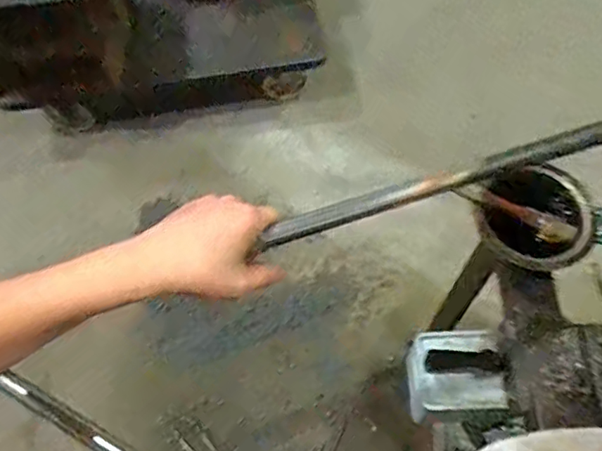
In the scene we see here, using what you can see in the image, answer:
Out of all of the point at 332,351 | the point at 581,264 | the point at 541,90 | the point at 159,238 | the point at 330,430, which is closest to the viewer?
the point at 159,238

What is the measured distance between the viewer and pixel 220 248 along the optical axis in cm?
39.0

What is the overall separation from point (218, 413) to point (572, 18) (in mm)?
1324

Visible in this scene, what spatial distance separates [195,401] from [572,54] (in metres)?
1.28

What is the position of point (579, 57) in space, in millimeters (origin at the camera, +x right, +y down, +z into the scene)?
(732, -443, 1432)

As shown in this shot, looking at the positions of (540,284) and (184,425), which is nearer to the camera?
(540,284)

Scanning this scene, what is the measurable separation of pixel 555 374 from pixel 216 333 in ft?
2.87

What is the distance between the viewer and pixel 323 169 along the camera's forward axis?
1.70 meters

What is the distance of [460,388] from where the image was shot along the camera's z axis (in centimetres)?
61.4

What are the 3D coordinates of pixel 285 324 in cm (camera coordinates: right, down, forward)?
(-3.6, 23.9, 133.7)

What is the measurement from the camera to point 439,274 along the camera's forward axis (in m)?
1.44

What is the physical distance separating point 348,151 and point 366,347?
0.63 meters

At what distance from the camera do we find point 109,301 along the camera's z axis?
36.7 cm

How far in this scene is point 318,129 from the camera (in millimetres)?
1611

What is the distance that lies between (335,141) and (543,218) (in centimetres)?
111.0

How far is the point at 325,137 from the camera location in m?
1.63

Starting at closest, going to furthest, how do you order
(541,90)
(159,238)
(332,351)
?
(159,238)
(332,351)
(541,90)

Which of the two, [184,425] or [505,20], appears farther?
[505,20]

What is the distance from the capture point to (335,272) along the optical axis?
1401mm

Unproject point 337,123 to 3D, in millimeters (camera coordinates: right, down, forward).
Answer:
(107, -303, 1631)

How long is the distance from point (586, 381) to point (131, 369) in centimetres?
95.8

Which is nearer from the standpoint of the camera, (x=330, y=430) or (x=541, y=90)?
(x=330, y=430)

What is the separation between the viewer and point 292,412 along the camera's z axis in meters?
1.25
